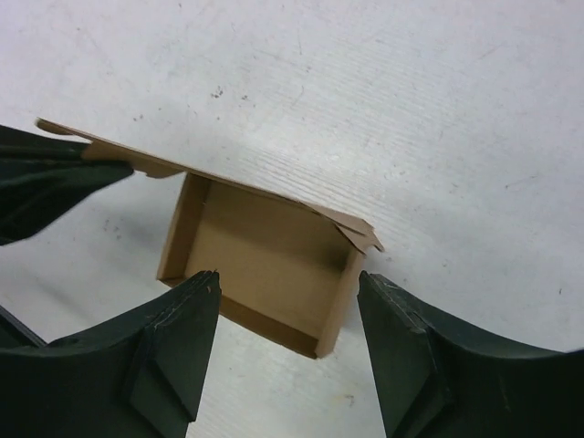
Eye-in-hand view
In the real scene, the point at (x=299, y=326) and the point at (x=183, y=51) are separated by 26 centimeters, point to point.
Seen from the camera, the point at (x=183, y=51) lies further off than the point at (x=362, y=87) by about 4 centimeters.
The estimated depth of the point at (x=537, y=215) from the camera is 24 centimeters.
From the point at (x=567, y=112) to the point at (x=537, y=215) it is 7 centimeters.
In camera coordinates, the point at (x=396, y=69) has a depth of 28 centimeters.
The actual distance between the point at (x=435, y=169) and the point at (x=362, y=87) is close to 9 centimeters.
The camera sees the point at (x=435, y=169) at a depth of 26 centimeters.
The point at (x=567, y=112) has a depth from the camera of 24 centimeters.
